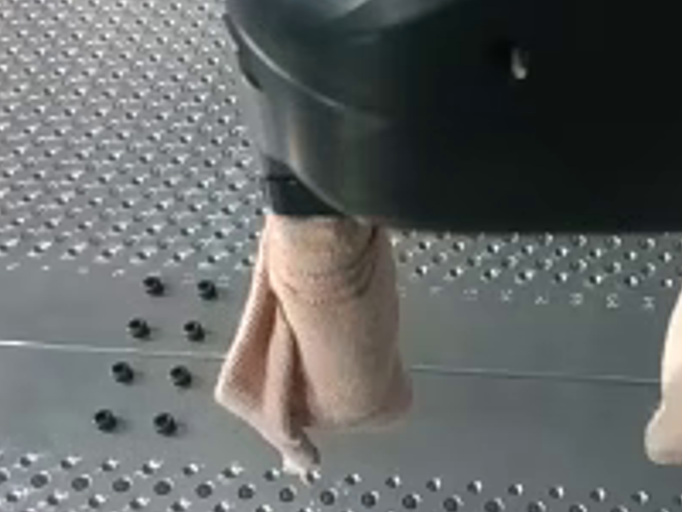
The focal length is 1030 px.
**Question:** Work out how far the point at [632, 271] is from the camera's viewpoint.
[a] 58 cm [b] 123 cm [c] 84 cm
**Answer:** [a]

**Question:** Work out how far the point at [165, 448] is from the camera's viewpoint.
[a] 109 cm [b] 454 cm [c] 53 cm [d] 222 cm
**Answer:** [c]

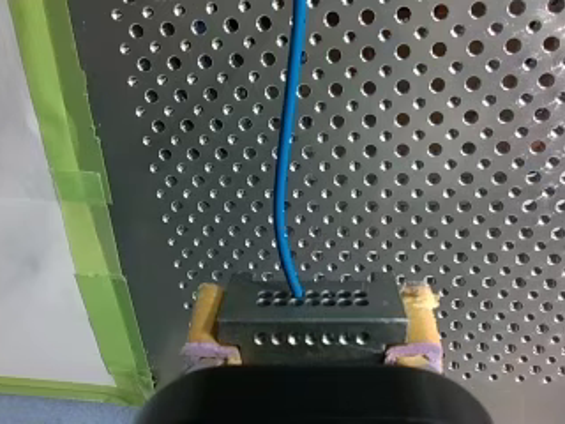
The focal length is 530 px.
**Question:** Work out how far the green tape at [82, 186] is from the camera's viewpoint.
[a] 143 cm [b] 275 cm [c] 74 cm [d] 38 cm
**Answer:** [d]

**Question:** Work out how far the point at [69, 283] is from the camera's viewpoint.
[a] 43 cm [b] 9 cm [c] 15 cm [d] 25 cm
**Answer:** [a]

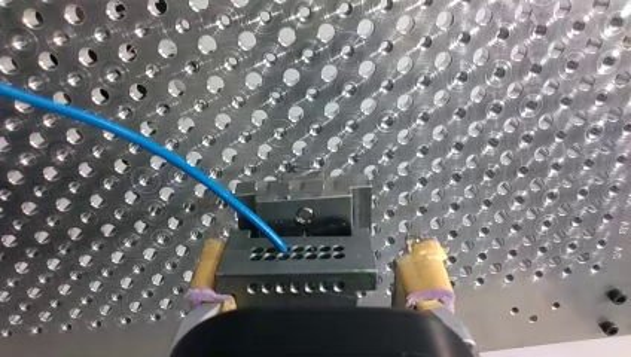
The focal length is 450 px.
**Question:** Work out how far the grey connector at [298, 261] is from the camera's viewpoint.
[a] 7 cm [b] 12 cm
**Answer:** [b]

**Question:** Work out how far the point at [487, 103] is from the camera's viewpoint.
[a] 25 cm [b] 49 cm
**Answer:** [a]

